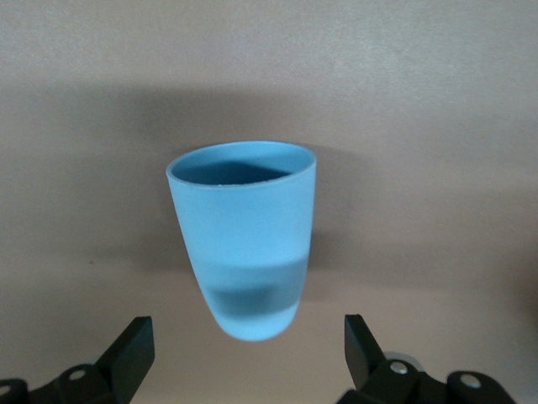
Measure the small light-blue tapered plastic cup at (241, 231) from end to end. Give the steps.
Physical size ≈ 12.1 cm
Endpoints: (241, 141), (241, 339)
Size in pixels = 339 - 141 = 198 px
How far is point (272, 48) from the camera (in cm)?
18.0
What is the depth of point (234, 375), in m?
0.268
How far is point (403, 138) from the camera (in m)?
0.195
